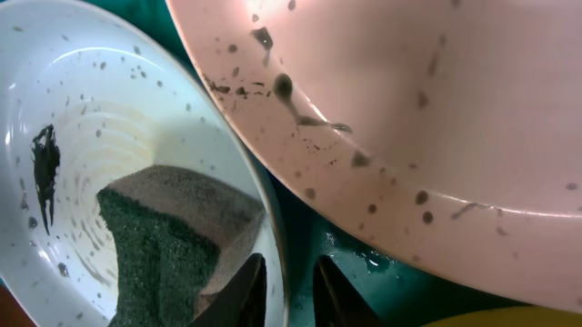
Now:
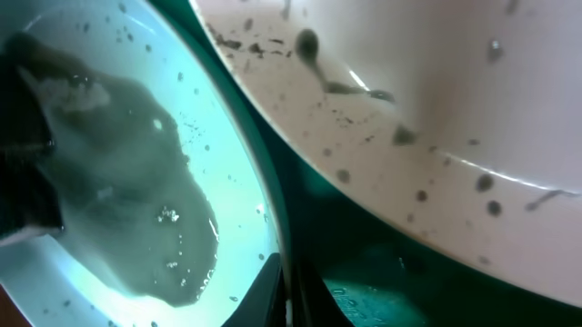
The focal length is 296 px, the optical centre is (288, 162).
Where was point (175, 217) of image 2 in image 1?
hidden
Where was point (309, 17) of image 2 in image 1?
[284, 65]
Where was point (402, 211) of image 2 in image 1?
[355, 221]
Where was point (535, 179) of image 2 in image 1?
[458, 195]
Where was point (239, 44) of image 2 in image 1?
[228, 89]
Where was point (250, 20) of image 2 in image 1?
[237, 68]
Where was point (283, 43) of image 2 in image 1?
[263, 85]
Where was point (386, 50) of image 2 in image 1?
[344, 93]
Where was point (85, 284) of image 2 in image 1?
[82, 288]
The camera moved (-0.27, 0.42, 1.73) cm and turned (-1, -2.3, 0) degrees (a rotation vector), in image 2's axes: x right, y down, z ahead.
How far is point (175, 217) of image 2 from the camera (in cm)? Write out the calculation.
In image 1: hidden, so can't triangulate
Depth by eye: about 11.2 cm
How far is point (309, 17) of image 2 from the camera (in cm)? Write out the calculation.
In image 1: (284, 65)
Lens distortion: small
Corrected for the turn = (284, 65) rotated by (1, 2.3, 0) degrees = (296, 59)
Parallax in y = 59 - 17 = 42 px
Pixels from centre = 59 - 162 = -103 px
Depth = (focal length * move down - pixels from centre * move ahead) / parallax = (296 * 0.42 - (-103) * 1.73) / 42 = (124.32 - (-178.19)) / 42 = 302.51 / 42 = 7.2 cm
